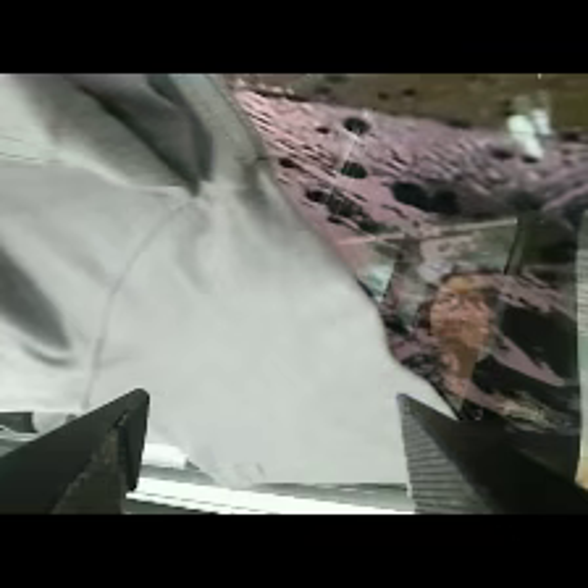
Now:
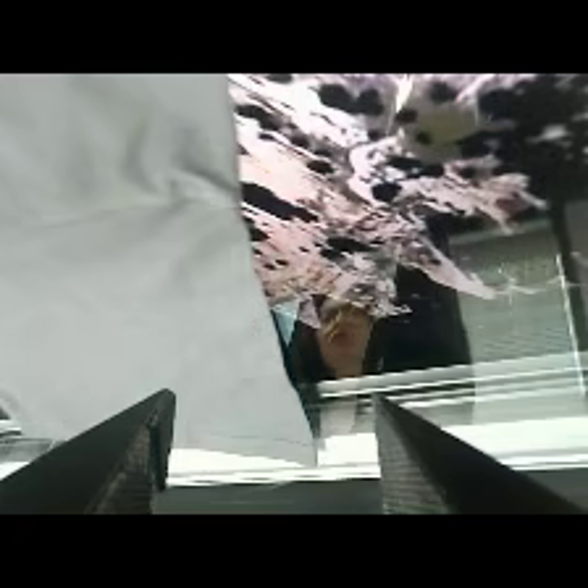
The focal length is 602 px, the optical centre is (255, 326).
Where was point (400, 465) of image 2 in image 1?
on the gripper
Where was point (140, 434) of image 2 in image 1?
on the gripper
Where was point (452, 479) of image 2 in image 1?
on the gripper
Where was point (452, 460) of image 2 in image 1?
on the gripper
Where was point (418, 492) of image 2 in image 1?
on the gripper
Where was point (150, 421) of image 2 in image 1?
on the gripper
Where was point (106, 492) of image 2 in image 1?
on the gripper
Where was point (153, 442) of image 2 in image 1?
on the gripper
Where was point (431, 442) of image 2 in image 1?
on the gripper
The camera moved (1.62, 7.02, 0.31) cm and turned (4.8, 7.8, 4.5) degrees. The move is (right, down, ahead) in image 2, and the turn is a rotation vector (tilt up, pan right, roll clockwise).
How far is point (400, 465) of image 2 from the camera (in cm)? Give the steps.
Same point in image 1: it moves with the camera, so can't triangulate
Depth ≈ 13.7 cm
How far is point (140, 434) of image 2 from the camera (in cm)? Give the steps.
Same point in image 1: it moves with the camera, so can't triangulate
Depth ≈ 13.7 cm
